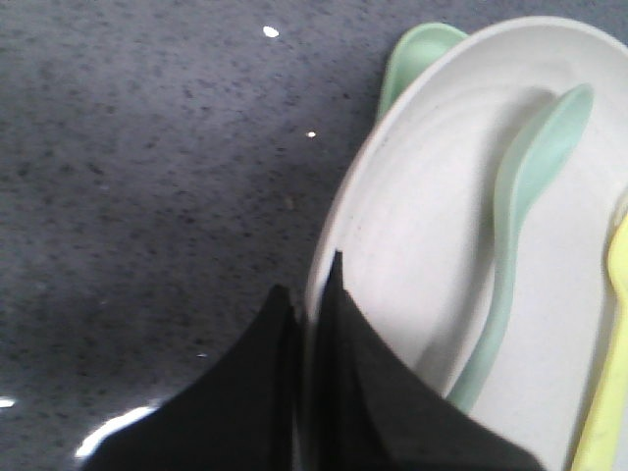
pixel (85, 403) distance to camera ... 17.8 centimetres.
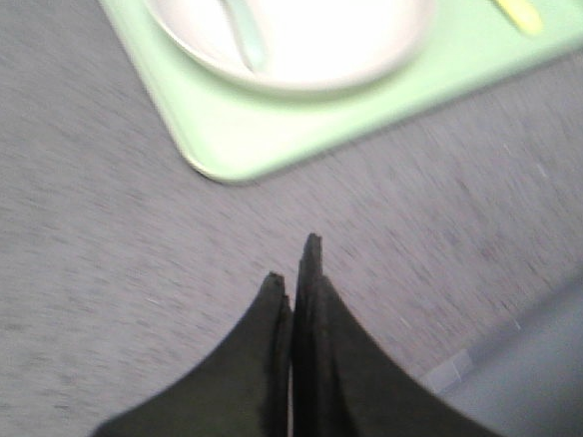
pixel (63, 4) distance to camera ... 39.8 centimetres.
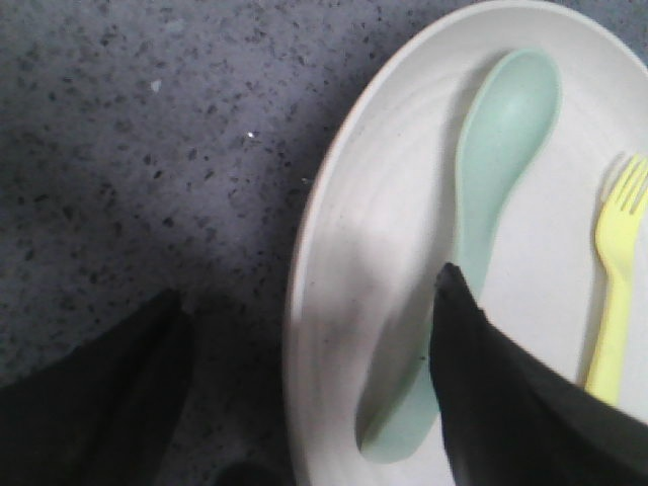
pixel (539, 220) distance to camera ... 21.1 centimetres.
